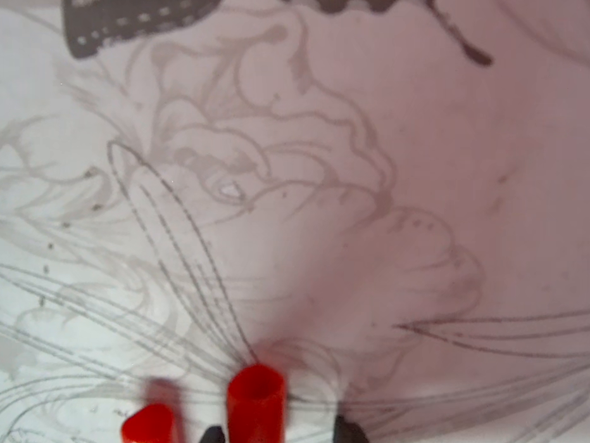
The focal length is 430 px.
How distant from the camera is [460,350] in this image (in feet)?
0.283

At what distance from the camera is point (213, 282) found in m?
0.086

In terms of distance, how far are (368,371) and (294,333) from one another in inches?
0.69

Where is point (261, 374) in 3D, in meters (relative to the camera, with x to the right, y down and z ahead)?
(-0.007, 0.030, 0.092)

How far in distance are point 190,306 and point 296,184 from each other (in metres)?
0.034

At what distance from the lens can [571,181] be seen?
0.070 metres

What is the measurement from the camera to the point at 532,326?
0.082 meters

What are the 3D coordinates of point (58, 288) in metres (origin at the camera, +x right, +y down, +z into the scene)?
(-0.051, 0.013, 0.091)

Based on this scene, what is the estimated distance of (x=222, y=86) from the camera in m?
0.069

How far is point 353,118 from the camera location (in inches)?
2.74

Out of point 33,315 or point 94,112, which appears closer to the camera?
point 94,112

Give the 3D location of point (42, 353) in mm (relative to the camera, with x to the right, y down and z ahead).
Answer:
(-60, 29, 99)

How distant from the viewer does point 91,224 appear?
83 mm

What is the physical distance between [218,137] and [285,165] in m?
0.012

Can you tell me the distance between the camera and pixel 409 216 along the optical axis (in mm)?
76

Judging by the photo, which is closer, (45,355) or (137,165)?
(137,165)

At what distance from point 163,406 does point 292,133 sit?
6.9 centimetres

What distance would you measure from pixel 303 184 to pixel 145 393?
6.3 centimetres

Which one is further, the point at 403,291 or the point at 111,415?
the point at 111,415

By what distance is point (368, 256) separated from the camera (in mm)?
80

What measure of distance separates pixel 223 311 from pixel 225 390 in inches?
0.81
